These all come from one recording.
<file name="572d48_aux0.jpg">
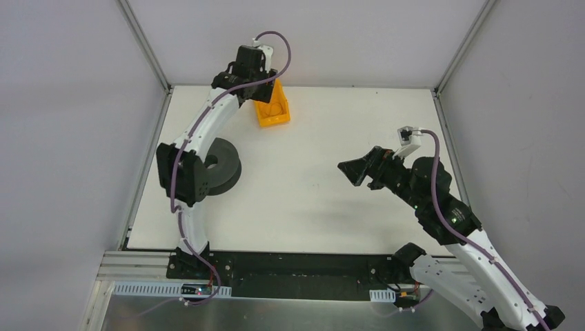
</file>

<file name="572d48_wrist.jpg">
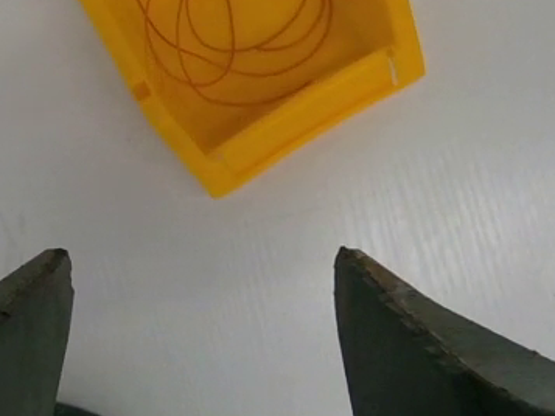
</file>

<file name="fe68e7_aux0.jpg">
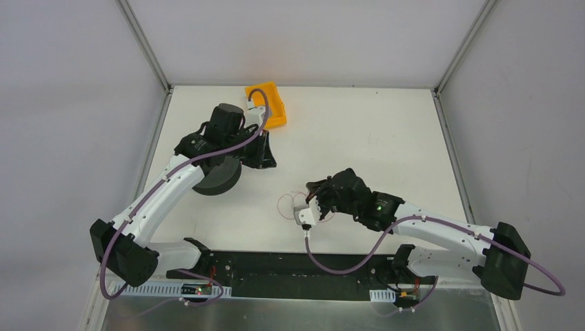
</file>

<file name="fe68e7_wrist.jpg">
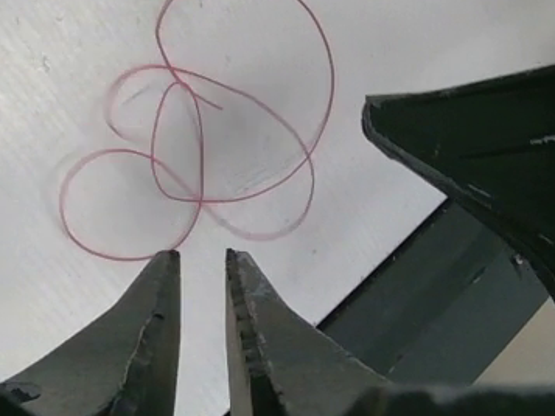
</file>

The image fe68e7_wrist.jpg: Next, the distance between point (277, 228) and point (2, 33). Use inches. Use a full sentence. As the crow flies, point (277, 228) to point (2, 33) is 7.7 inches.
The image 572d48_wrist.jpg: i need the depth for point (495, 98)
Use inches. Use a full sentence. From where the picture was taken, point (495, 98) is about 14.3 inches away.
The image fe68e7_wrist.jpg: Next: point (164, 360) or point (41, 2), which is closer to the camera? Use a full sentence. Weighing point (164, 360) against point (41, 2) for camera distance, the nearer is point (164, 360).
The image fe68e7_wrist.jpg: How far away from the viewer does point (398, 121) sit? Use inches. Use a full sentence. Looking through the camera, point (398, 121) is about 9.3 inches away.
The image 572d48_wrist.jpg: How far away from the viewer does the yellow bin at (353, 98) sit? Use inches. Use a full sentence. The yellow bin at (353, 98) appears at a camera distance of 12.8 inches.
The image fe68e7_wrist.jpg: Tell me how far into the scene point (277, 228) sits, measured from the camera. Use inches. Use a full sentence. The distance from the camera to point (277, 228) is 16.4 inches.
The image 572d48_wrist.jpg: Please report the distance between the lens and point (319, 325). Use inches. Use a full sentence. Looking through the camera, point (319, 325) is about 14.6 inches away.
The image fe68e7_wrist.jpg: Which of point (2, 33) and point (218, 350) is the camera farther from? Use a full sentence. Between point (218, 350) and point (2, 33), the one that lies farther from the camera is point (218, 350).
